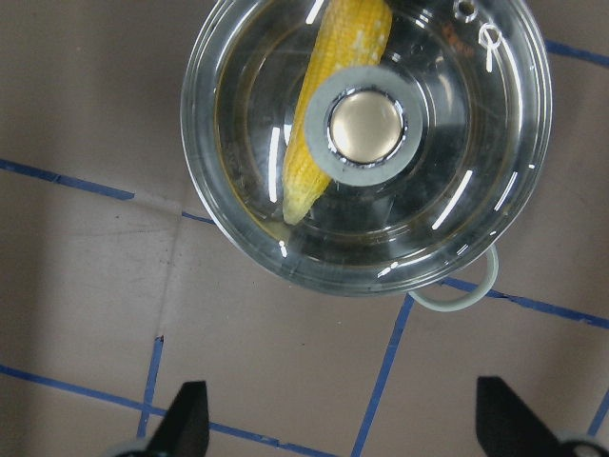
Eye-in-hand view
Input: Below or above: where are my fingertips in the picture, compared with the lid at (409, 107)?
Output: Below.
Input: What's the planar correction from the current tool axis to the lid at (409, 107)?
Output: Right 4.6 centimeters / up 11.5 centimeters.
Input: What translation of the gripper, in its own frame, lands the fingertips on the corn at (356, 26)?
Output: Right 2.3 centimeters / up 18.2 centimeters / forward 17.2 centimeters.
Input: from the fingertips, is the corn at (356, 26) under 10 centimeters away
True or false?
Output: False.
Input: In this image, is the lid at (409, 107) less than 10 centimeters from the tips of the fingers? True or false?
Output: False.
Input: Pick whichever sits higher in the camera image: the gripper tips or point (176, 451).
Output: The gripper tips.
